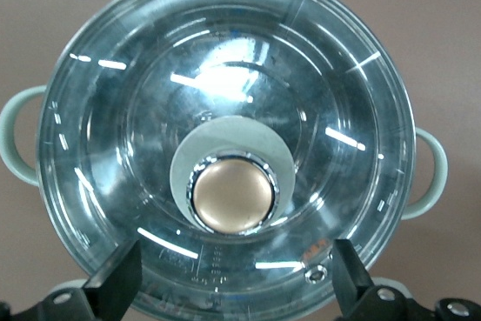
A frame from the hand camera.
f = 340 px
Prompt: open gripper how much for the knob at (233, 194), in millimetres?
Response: Approx. 39 mm

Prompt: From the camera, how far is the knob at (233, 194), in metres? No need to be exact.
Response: Approx. 0.17 m

